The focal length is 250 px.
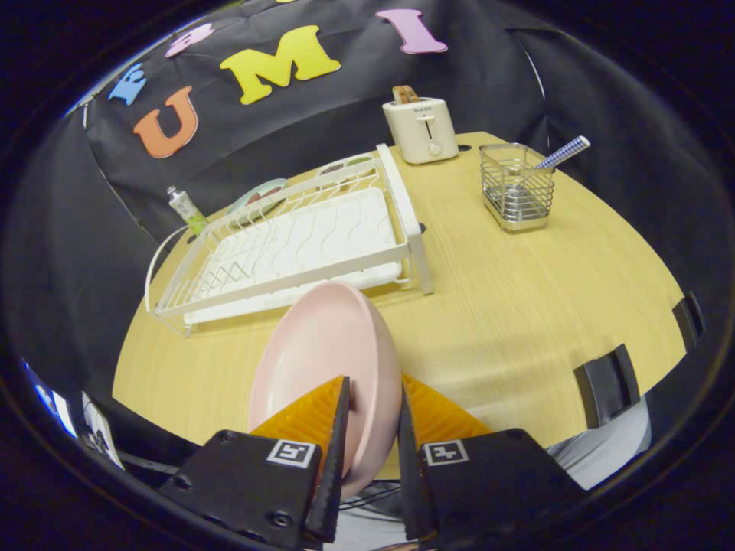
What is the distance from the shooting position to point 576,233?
0.242 metres

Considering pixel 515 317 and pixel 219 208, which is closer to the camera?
pixel 515 317

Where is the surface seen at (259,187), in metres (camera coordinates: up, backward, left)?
(0.333, -0.704, 0.353)

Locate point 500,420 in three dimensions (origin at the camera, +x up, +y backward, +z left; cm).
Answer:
(-12.6, -13.4, -10.0)

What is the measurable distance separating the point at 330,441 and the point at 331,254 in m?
0.288

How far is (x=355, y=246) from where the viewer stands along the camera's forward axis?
340mm

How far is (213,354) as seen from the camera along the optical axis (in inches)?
11.17

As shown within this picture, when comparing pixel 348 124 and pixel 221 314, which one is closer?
pixel 221 314

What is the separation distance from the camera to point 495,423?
133mm

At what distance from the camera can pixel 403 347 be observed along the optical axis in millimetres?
213

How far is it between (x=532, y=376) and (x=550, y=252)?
0.579 ft

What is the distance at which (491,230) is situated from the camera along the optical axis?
0.972 feet

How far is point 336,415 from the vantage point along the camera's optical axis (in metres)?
0.095

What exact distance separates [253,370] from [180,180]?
3.000ft

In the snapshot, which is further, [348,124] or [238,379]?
[348,124]

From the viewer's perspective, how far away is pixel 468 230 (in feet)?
1.013

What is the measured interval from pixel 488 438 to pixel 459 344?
0.472ft

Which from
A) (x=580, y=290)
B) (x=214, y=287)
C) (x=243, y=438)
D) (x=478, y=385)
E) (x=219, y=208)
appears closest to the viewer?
(x=243, y=438)

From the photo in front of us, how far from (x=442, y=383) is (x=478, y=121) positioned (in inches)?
35.17

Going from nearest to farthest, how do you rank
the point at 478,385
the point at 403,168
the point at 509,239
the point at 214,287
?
the point at 478,385, the point at 509,239, the point at 214,287, the point at 403,168

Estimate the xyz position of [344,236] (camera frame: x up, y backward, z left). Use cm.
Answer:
(6.8, -36.5, 3.4)

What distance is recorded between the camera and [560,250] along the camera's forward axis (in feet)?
0.765

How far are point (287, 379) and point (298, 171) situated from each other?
0.777 m
